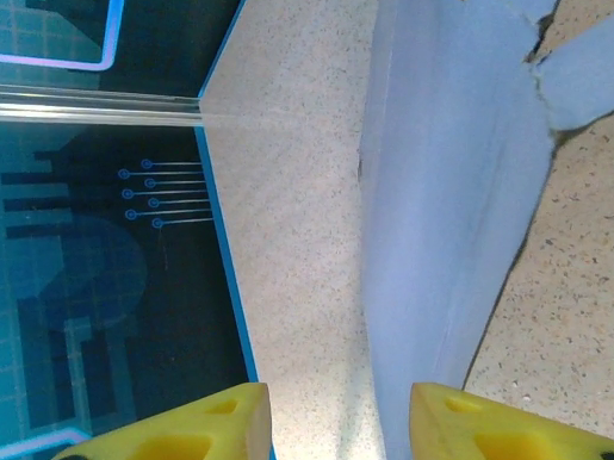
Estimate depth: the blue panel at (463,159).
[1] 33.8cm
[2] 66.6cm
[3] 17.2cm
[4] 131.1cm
1
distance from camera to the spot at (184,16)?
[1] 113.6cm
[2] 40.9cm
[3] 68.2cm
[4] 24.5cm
3
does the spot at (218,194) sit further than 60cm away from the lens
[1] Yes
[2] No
1
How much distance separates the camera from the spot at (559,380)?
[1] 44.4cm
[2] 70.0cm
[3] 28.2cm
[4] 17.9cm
3
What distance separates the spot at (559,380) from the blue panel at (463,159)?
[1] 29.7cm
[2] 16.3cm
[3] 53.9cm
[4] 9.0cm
2
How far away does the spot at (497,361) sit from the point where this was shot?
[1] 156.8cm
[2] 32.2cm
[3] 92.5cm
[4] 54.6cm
2
